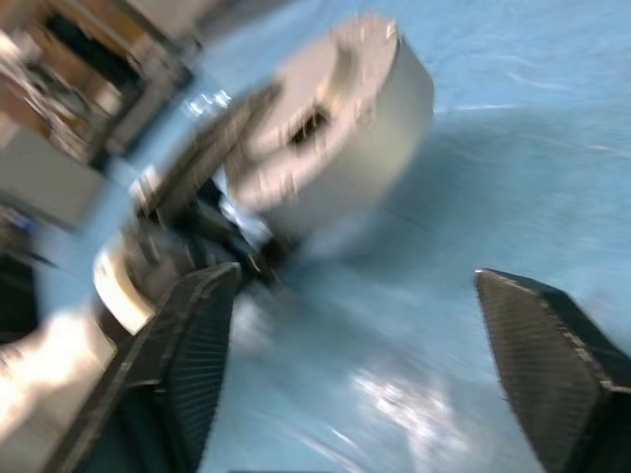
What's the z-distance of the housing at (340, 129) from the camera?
12.1 cm
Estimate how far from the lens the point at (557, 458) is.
6.8 cm
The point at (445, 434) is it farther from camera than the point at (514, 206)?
no
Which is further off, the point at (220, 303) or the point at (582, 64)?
the point at (582, 64)
